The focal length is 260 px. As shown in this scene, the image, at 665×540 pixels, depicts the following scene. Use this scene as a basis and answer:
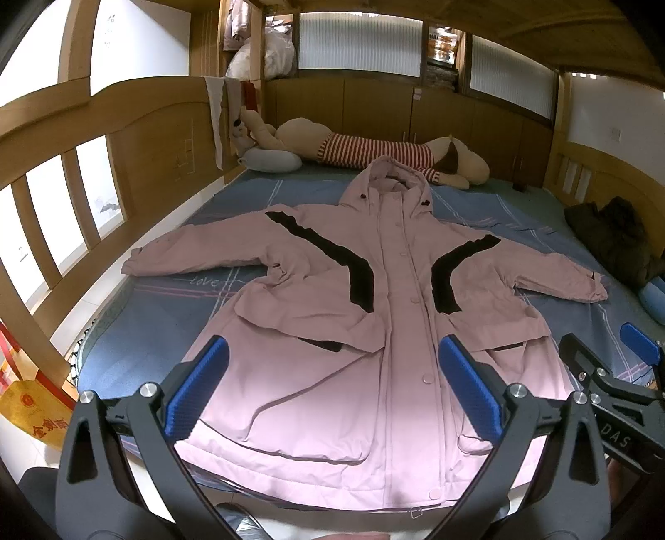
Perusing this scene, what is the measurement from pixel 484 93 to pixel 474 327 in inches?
60.60

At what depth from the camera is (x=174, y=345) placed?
1.116 ft

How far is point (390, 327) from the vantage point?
36.1 cm

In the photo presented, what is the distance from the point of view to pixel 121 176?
0.431m

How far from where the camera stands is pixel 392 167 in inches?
34.47

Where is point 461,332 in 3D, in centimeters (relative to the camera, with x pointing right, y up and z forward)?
(18.1, -9.2, 32.5)

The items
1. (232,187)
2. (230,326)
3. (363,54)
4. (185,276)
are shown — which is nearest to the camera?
(230,326)

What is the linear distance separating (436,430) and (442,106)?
4.998ft

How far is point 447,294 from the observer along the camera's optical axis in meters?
0.426

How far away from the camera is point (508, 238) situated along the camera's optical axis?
661 millimetres

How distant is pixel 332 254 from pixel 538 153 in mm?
1723

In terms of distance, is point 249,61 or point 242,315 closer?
point 242,315

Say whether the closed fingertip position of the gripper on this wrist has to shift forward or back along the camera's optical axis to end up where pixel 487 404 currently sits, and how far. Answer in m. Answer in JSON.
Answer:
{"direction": "back", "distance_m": 0.068}

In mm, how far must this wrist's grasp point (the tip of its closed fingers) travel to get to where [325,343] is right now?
200

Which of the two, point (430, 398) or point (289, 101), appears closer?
point (430, 398)

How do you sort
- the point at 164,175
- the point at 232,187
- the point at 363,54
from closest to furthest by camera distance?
1. the point at 164,175
2. the point at 232,187
3. the point at 363,54

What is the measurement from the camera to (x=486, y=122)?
1165 mm

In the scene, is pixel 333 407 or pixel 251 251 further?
pixel 251 251

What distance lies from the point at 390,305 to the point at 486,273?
239mm

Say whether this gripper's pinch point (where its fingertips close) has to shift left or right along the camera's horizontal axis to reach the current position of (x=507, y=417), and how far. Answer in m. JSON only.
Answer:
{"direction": "right", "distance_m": 0.054}

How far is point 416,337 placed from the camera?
1.137 ft

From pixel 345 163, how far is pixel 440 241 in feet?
2.254

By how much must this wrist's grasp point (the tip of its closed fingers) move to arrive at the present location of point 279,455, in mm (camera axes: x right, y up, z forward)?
(-53, -152, 71)

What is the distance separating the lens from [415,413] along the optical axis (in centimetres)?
25.7

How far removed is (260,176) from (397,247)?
0.736m

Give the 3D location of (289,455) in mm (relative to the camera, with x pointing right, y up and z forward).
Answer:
(-43, -185, 200)

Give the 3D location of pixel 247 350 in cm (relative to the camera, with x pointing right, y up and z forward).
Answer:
(-10.8, -10.5, 30.0)
